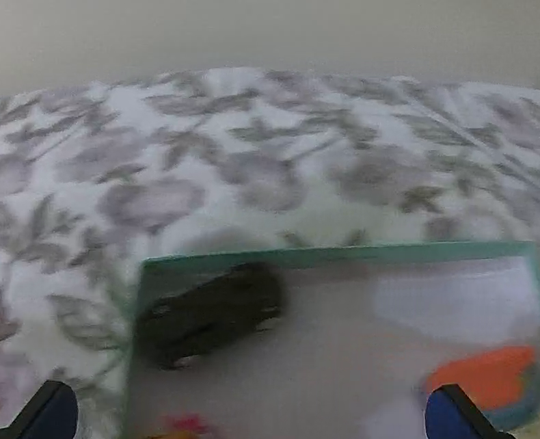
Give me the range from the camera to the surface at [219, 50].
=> 14.4in.
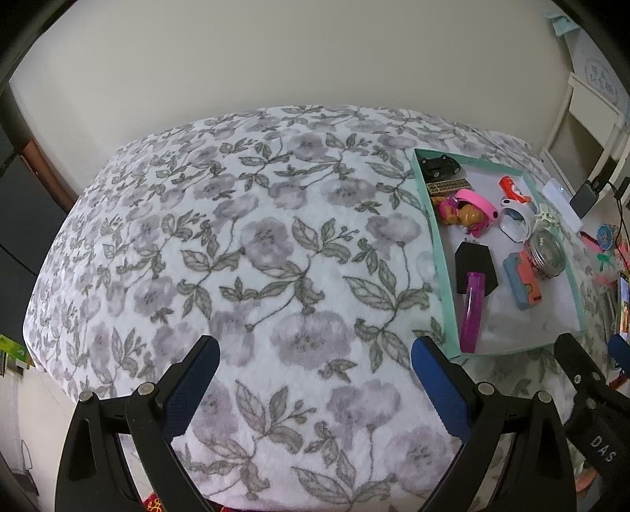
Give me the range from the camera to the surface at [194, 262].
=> 10.9in.
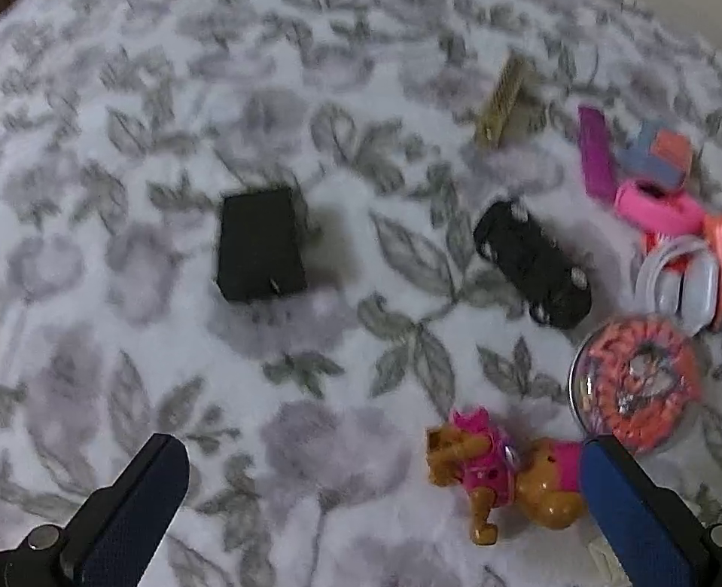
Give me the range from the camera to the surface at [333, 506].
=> 7.5in.
